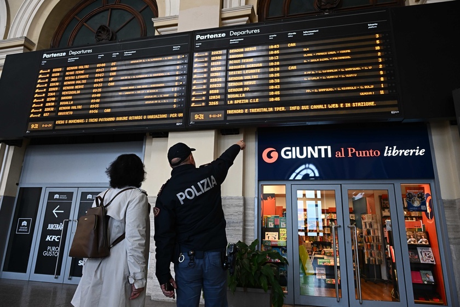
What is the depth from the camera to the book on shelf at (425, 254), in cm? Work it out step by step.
Opposite edges: (417, 247), (435, 263)
True size across the view ~ 32.5 cm
Apparent size = sqrt((435 - 417)**2 + (263 - 247)**2) = 24 px
Focal length ~ 300 px
Distance from the camera = focal length * true size / apparent size = 300 * 32.5 / 24 = 406.2 cm
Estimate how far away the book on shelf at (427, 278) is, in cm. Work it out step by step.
Opposite edges: (420, 270), (434, 283)
True size across the view ~ 25.1 cm
Apparent size = sqrt((434 - 420)**2 + (283 - 270)**2) = 19 px
Distance from the camera = focal length * true size / apparent size = 300 * 25.1 / 19 = 396.3 cm
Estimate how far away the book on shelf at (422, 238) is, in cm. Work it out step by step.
Opposite edges: (415, 232), (429, 244)
True size across the view ~ 24.8 cm
Apparent size = sqrt((429 - 415)**2 + (244 - 232)**2) = 18 px
Distance from the camera = focal length * true size / apparent size = 300 * 24.8 / 18 = 413.3 cm
